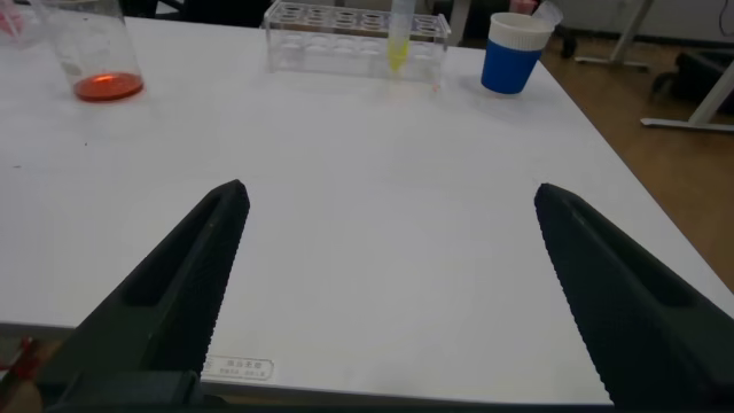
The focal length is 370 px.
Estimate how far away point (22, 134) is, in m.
0.369
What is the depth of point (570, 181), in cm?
37.1
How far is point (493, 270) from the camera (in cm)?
28.2
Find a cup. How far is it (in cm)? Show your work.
Location: (521, 32)
Opposite edges: (487, 50), (538, 58)
Span in pixels = √((538 − 487)² + (58 − 50)²) = 52 px
Actual span ≈ 6.3 cm
Distance from the camera = focal length × actual span / span in pixels = 370 × 6.3 / 52 = 44.8 cm
